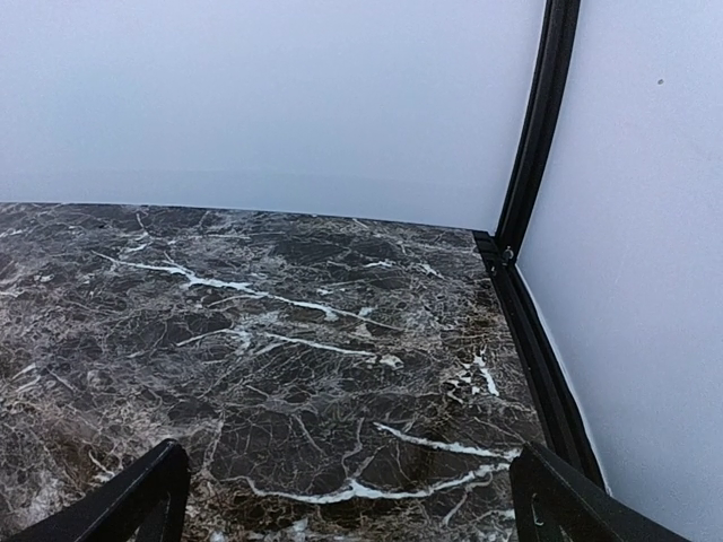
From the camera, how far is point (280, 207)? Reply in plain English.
Point (280, 207) sits 48.1 cm from the camera.
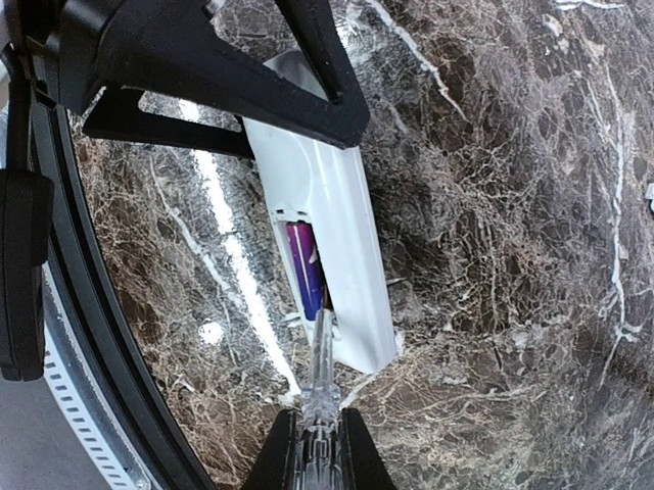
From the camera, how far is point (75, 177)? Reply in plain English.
Point (75, 177) sits 20.1 cm from the camera.
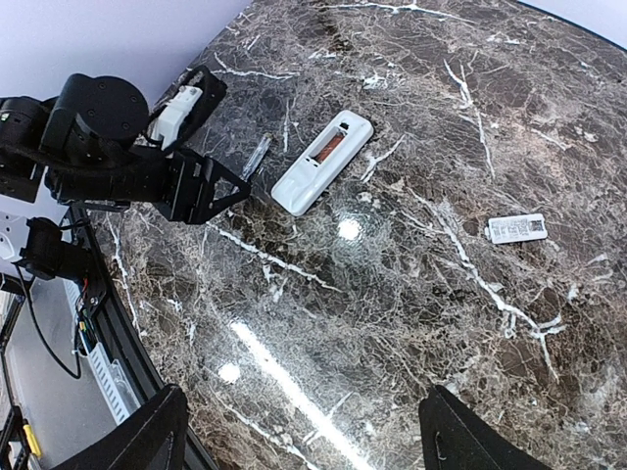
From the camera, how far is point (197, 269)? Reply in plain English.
Point (197, 269) sits 40.4 cm from the camera.
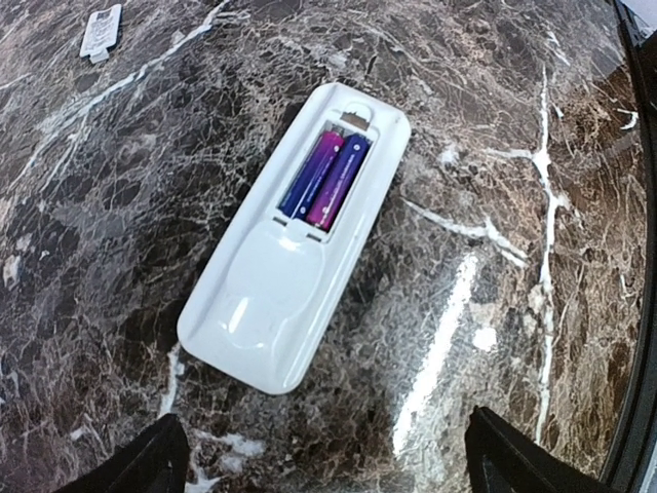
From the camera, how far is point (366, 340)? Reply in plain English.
Point (366, 340) sits 13.7 cm from the camera.
